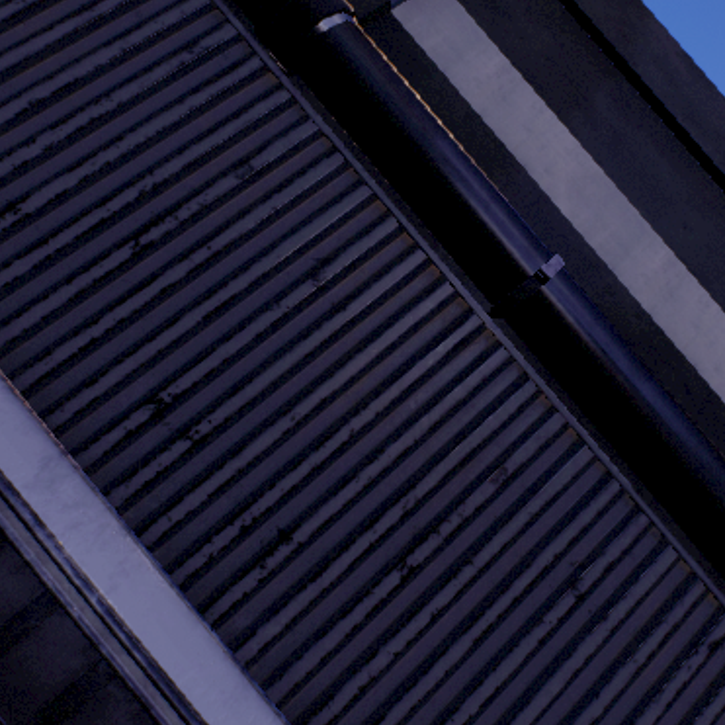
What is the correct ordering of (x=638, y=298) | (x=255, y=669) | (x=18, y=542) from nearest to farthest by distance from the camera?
(x=18, y=542)
(x=255, y=669)
(x=638, y=298)

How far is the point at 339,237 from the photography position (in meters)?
4.05

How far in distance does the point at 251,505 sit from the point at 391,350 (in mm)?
1214

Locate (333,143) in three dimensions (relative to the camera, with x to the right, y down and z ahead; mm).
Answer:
(-179, -1458, 4055)

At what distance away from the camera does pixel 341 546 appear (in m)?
3.90

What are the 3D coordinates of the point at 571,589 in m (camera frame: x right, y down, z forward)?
(1.32, 1.39, 3.92)

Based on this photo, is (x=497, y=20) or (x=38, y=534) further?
(x=497, y=20)

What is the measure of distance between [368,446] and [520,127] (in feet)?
23.1

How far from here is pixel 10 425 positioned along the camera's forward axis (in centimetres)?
377

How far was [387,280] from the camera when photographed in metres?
4.01

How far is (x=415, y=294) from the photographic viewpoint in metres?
4.05

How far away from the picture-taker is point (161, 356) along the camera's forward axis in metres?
3.94

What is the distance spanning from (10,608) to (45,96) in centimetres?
291

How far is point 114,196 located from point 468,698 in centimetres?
366

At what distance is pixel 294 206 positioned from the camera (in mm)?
4049

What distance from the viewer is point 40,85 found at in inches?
158

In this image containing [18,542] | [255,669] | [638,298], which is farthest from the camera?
[638,298]

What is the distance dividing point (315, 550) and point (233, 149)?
254cm

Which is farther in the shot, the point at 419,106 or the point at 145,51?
the point at 419,106

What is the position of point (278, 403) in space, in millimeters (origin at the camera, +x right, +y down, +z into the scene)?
(-478, 222, 3964)

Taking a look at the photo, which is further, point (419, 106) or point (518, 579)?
point (419, 106)

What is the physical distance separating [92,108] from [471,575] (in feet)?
12.1

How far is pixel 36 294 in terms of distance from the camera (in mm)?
3953
